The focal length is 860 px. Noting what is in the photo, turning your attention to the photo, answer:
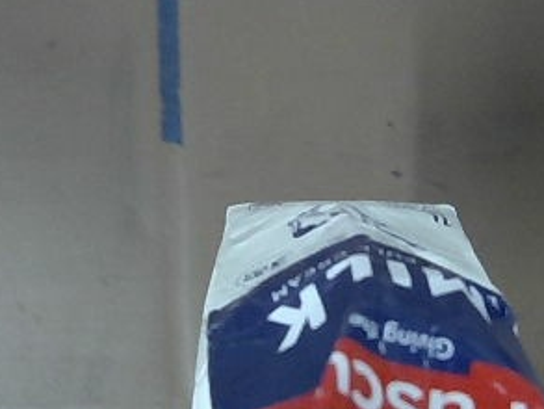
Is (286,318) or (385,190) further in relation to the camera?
(385,190)

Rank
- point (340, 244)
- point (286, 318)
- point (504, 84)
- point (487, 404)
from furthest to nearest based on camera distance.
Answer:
1. point (504, 84)
2. point (340, 244)
3. point (286, 318)
4. point (487, 404)

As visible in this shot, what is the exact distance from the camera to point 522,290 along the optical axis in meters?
0.419

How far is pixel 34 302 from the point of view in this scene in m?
0.425

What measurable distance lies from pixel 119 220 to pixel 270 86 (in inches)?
3.80

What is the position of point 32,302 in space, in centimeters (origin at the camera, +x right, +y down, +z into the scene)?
(-11.6, 4.8, 42.5)

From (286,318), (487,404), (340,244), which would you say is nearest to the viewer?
(487,404)

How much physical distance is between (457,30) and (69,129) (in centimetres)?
18.9

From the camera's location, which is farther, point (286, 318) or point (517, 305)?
point (517, 305)

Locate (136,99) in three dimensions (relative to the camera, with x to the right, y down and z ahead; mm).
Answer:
(-64, -49, 415)

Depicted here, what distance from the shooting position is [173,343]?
0.425m

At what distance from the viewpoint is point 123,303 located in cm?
42.4

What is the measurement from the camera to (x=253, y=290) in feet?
0.593

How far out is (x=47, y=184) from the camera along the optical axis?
1.375 ft

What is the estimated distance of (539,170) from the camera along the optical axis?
0.413 metres

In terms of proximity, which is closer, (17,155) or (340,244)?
(340,244)

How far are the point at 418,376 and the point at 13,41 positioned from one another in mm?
329

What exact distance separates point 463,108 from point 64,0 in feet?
0.636

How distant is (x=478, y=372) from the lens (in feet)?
0.451

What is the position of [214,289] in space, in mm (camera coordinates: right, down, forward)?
(-13, 19, 196)

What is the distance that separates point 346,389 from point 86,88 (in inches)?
12.20

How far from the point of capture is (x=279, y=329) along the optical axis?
160 mm

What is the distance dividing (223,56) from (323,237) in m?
0.229
